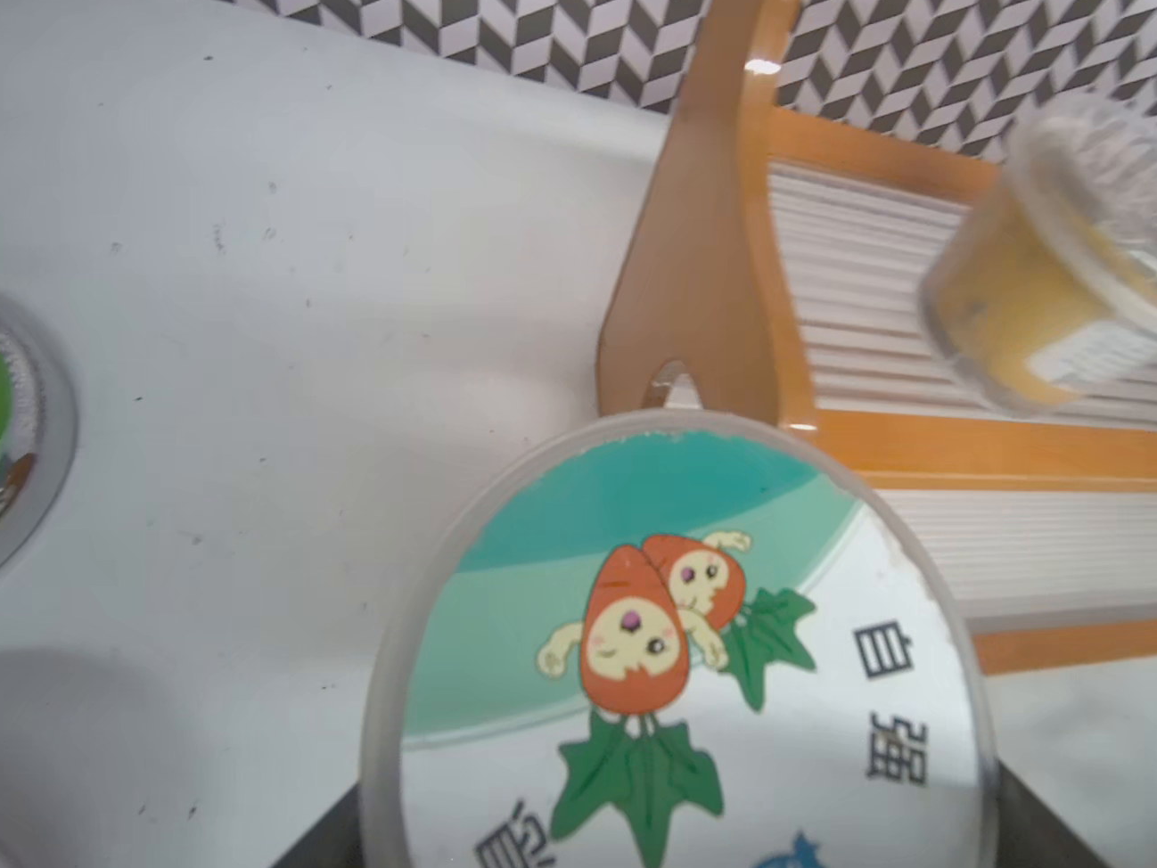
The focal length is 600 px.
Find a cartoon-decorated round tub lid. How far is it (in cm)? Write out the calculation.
Location: (730, 560)
Edges: (378, 663), (973, 663)
Apparent size = 973 - 378 = 595 px
Real size ~ 7.3 cm
Distance = focal length * real size / apparent size = 600 * 7.3 / 595 = 7.4 cm
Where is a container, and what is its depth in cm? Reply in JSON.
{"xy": [1104, 263], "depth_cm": 15.1}
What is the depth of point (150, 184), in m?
0.321
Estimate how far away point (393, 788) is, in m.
0.062
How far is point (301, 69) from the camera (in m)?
0.391
